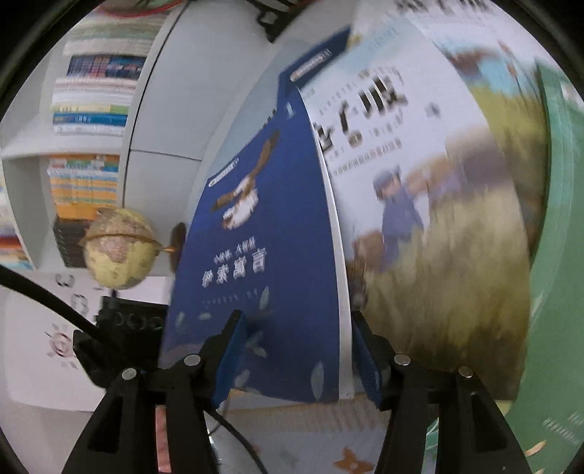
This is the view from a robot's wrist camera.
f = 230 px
which one closer to camera, the rabbit picture book located at (431, 204) or pixel (385, 396)?
Options: the rabbit picture book located at (431, 204) | pixel (385, 396)
pixel (385, 396)
Could you estimate how far the globe located at (117, 252) is from the camera?
Options: 8.6 inches | 22.0 inches | 13.8 inches
13.8 inches
Quick one: depth of pixel (317, 312)?
Options: 4.3 inches | 1.1 inches | 2.1 inches | 0.5 inches
4.3 inches
what is distance of pixel (326, 227) to the camera
Options: 7.8 inches | 12.7 inches | 4.8 inches | 20.6 inches
4.8 inches
